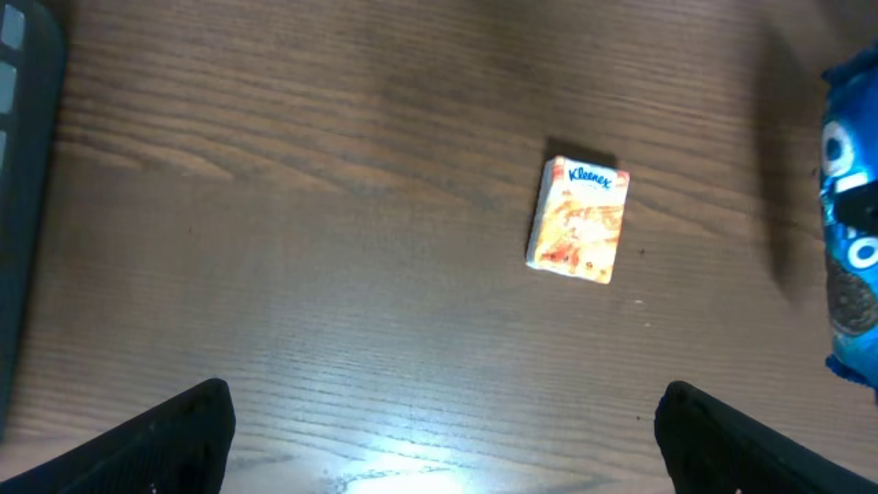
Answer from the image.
will need to grip the Kleenex pack near <580, 218>, how wide is it
Measure in centimeters. Return JSON.
=> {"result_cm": 5.6}
How far is the Kleenex pack near <580, 218> from where the picture was taken, in centimeters? Return JSON.
=> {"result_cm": 28.5}
